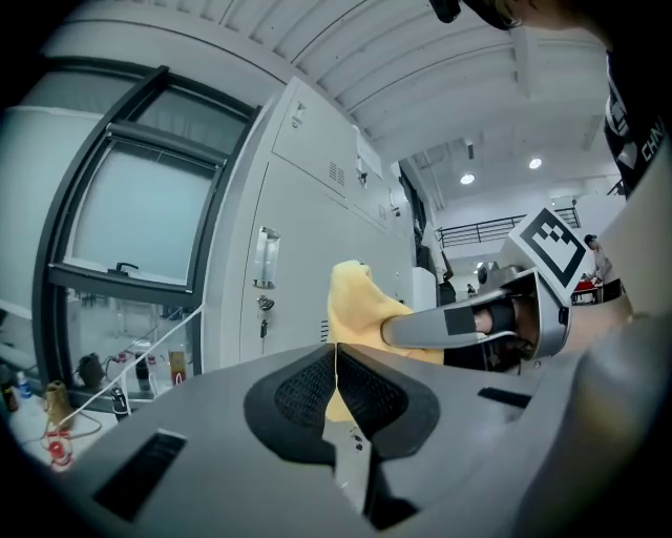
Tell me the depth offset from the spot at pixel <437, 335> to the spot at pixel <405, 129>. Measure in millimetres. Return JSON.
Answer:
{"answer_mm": 1249}
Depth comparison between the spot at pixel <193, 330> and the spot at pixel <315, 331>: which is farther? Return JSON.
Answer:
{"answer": "spot at pixel <193, 330>"}
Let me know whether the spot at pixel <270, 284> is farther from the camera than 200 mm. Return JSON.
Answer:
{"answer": true}
